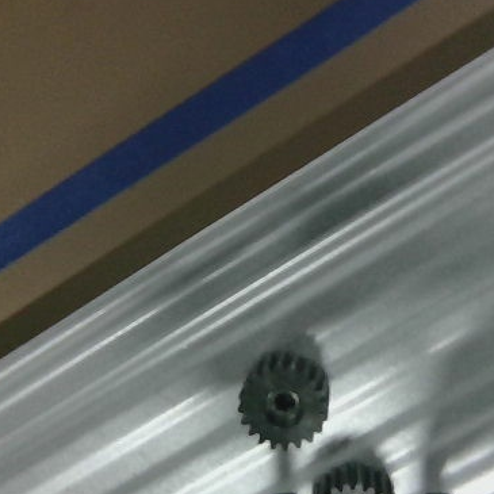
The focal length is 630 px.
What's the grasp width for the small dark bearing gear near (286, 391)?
2.1 cm.

